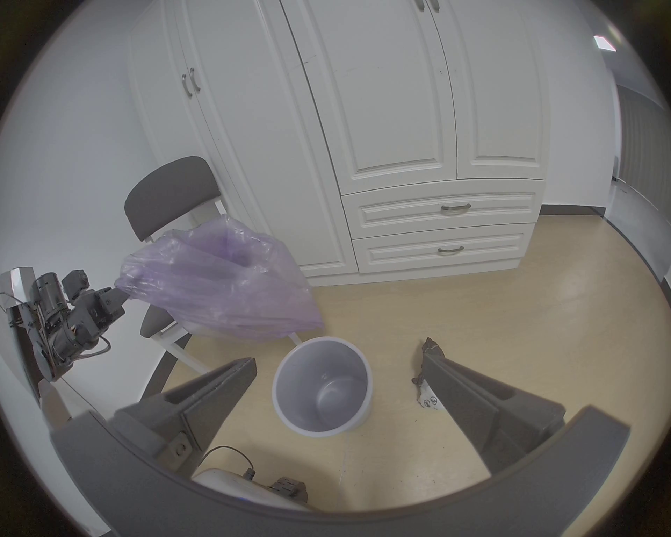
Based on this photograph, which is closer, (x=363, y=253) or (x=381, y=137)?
(x=381, y=137)

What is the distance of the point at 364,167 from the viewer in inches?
20.95

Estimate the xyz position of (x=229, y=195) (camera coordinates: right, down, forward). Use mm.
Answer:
(-443, -308, 658)

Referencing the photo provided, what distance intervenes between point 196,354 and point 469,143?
4.888 feet

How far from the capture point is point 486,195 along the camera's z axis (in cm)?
49.5

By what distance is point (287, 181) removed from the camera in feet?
1.958

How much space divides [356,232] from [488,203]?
0.511 meters

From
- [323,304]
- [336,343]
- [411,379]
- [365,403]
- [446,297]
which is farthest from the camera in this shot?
[323,304]

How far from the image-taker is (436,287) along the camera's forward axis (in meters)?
0.747

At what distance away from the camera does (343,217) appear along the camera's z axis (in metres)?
0.661

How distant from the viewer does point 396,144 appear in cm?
46.7

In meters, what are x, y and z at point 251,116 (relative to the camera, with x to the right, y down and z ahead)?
(-0.276, -0.499, 0.450)

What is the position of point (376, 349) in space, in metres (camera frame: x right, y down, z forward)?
(0.148, 0.288, 0.617)

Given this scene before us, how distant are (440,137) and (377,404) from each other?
2.714 feet

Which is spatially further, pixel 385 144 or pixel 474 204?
pixel 474 204

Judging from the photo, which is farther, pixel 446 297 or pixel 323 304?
pixel 323 304

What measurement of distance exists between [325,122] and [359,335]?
2.433 feet

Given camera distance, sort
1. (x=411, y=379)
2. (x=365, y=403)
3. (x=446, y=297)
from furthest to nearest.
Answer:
(x=446, y=297)
(x=411, y=379)
(x=365, y=403)

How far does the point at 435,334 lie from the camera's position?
0.589 metres

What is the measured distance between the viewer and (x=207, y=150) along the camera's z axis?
53.2 centimetres

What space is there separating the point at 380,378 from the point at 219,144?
0.998 m

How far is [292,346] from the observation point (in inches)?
27.88

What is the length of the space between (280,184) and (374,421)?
0.836 metres
